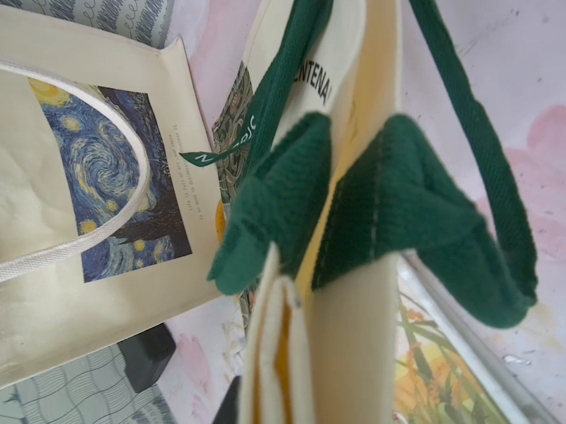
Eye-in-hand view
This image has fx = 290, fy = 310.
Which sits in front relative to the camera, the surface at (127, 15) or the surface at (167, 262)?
The surface at (167, 262)
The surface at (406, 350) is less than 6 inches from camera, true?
No
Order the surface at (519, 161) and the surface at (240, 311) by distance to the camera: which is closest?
The surface at (519, 161)
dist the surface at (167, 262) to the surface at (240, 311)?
6.0 inches
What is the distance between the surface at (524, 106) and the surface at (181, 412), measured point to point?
32.3 inches
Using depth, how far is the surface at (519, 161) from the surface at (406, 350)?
7.3 inches
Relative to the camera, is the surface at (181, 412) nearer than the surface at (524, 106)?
No
